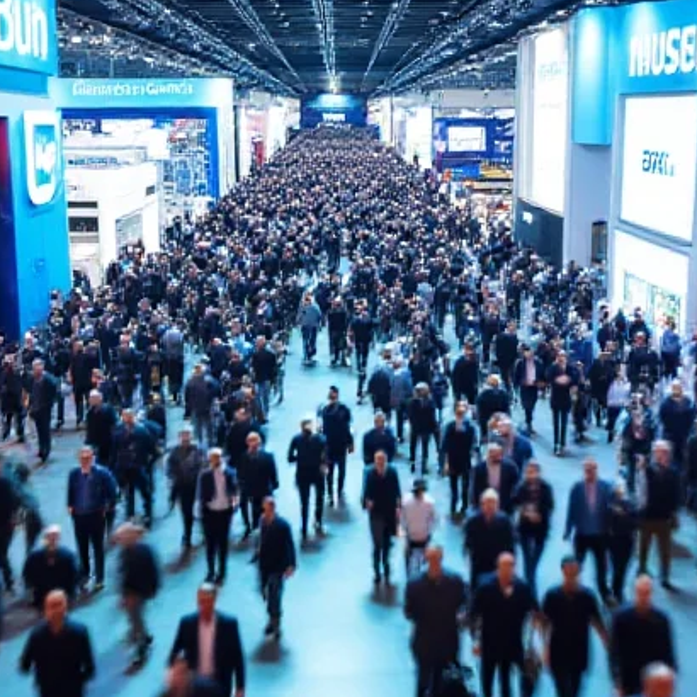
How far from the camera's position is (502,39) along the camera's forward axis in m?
43.2

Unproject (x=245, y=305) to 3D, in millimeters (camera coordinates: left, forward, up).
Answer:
(1901, 22903, 791)

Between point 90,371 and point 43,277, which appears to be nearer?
point 90,371

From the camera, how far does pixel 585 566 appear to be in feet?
36.1

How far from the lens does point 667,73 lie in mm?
23507

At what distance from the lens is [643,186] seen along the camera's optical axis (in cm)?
2495

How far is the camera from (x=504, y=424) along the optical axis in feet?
36.6

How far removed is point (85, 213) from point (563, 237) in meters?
12.3

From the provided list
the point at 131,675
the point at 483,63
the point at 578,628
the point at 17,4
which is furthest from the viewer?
the point at 483,63

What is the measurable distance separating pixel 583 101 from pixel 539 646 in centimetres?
2266

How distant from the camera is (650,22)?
24.7 meters

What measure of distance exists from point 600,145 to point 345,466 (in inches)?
708

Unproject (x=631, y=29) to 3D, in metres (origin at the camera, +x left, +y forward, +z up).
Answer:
(-5.87, 26.14, 6.60)

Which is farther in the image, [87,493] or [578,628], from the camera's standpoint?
[87,493]

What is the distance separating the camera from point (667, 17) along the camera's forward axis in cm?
2364

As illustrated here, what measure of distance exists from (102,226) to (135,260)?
105 inches

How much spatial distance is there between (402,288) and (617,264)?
5782 millimetres

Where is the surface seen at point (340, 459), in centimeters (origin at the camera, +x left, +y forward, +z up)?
(8, 1286, -116)

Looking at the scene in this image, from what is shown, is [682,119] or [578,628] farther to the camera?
[682,119]

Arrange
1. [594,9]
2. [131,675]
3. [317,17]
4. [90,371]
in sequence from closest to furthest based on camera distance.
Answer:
[131,675], [90,371], [594,9], [317,17]

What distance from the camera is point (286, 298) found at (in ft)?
77.0

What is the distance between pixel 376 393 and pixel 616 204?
46.3 feet

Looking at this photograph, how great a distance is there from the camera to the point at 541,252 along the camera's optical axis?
118ft
